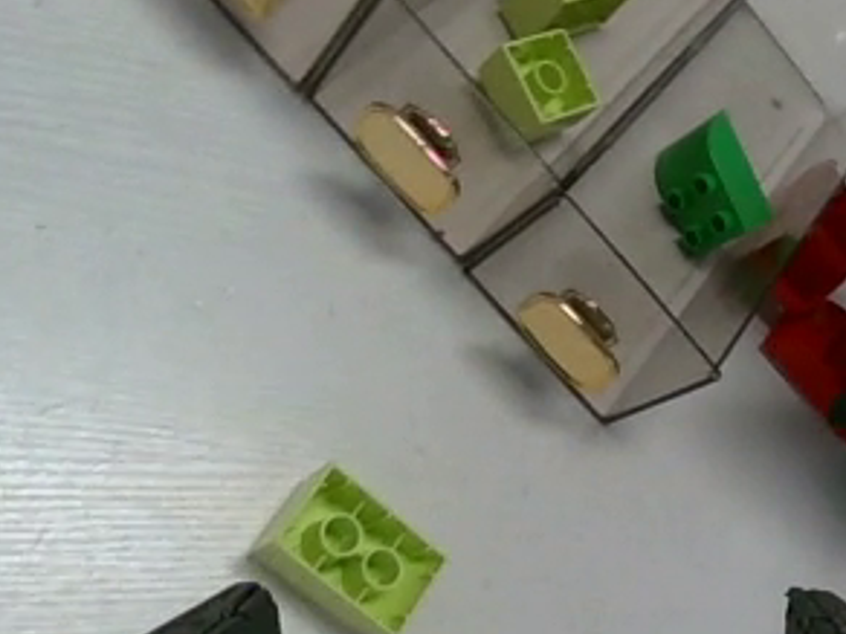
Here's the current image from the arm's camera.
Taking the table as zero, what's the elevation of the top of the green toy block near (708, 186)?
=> About 0.035 meters.
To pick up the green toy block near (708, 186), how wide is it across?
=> About 0.038 meters.
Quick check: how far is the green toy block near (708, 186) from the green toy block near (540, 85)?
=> About 0.077 meters.
